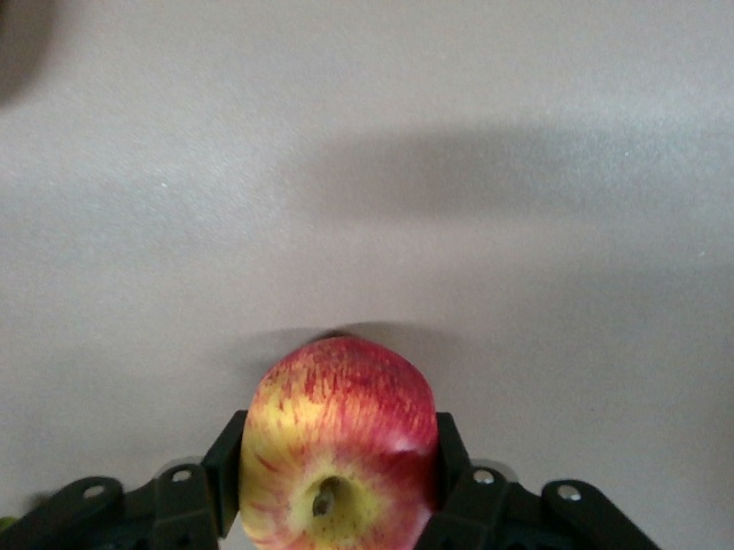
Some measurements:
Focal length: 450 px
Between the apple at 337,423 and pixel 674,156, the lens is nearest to the apple at 337,423.
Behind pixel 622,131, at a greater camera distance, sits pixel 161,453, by 0.030 meters.
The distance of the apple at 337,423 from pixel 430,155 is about 0.100 meters.
